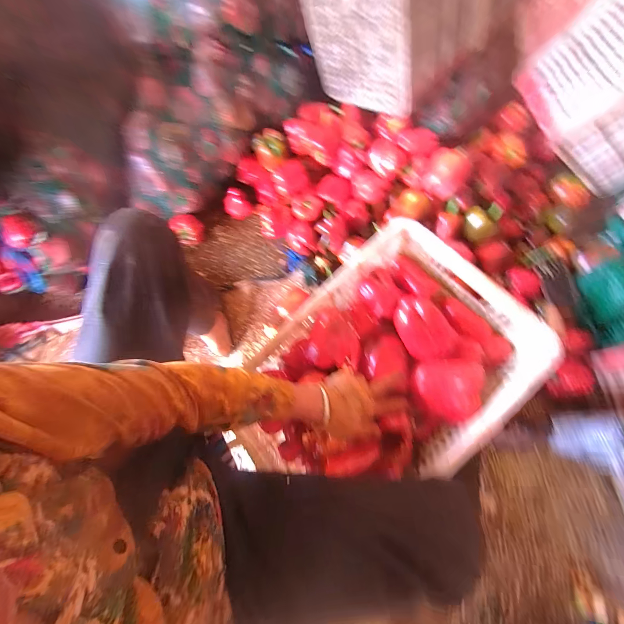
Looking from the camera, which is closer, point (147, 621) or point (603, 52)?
point (147, 621)

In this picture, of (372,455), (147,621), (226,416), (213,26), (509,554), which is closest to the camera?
(147,621)

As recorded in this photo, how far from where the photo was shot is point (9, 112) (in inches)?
31.04

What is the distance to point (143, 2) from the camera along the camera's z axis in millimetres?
804

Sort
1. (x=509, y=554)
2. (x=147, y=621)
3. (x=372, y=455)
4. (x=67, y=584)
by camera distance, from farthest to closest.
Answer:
(x=509, y=554) > (x=372, y=455) > (x=147, y=621) > (x=67, y=584)

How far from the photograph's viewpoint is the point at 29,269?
770 mm

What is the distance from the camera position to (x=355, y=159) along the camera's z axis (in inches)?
35.62

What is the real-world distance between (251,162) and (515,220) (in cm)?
87.4

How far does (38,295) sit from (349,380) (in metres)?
0.909

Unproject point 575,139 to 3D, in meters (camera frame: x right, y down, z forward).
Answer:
(0.688, -0.450, 0.752)

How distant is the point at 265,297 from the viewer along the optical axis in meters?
0.875

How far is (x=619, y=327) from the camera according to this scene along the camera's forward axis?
2.407 ft

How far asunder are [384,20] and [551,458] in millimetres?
1157

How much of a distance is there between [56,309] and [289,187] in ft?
2.559

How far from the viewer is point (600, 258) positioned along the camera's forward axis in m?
0.881

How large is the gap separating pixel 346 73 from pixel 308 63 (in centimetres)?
15.3

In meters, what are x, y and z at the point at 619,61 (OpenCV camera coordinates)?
(0.721, -0.586, 0.675)

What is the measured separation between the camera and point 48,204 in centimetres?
73.3

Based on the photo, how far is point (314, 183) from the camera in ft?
3.042

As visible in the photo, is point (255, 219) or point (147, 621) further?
point (255, 219)

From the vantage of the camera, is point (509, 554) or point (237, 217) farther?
point (237, 217)

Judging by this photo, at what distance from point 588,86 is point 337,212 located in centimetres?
68.8

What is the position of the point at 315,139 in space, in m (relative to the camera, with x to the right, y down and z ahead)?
(0.011, -0.561, 0.936)
